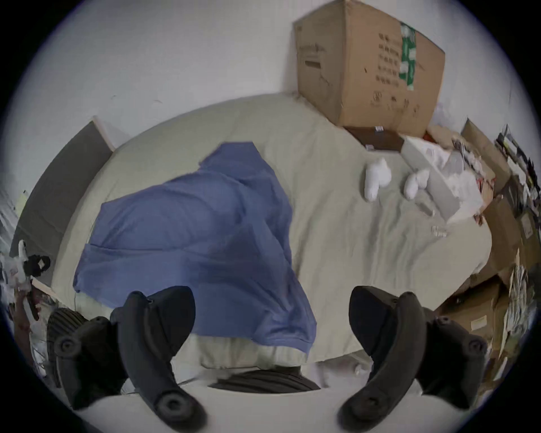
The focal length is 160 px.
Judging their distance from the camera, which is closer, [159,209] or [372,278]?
[372,278]

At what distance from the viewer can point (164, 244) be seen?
27.1cm

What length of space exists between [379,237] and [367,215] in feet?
0.167

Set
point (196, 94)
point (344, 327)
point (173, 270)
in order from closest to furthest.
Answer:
1. point (344, 327)
2. point (173, 270)
3. point (196, 94)

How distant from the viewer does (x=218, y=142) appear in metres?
0.467

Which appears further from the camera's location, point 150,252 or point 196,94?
point 196,94

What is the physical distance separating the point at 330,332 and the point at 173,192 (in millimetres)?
393

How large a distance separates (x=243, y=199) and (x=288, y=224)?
93 mm

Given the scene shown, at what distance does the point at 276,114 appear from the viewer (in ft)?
1.863

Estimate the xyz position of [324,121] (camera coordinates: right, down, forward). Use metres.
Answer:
(0.204, -0.360, 0.513)

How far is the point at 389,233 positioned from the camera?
0.250m

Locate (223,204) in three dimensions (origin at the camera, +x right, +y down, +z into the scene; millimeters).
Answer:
(-87, -23, 290)

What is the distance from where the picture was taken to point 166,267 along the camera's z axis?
245 mm

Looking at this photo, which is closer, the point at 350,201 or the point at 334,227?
the point at 334,227

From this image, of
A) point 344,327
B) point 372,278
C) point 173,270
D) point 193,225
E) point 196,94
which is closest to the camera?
point 344,327

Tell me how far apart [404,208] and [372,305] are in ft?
1.090

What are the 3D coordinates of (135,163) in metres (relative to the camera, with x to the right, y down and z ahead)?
(-0.594, -0.233, 0.511)

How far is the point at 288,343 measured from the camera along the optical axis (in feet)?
0.562

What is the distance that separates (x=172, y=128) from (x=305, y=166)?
754 mm

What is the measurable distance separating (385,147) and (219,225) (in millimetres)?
546

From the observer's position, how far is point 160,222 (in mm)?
290

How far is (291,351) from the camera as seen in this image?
0.171 metres

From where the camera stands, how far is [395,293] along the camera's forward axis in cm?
19.0
